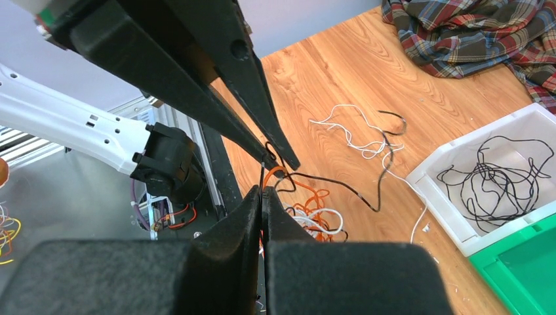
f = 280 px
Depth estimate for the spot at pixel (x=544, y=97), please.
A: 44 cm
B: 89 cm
A
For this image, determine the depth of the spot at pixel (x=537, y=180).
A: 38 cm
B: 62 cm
A
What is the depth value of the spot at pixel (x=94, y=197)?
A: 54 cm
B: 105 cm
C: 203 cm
A
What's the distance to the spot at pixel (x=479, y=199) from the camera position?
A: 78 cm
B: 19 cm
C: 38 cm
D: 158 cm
C
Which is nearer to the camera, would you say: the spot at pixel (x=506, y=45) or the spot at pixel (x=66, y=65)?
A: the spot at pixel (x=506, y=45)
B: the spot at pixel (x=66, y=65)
A
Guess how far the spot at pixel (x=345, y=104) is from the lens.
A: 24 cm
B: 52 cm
B
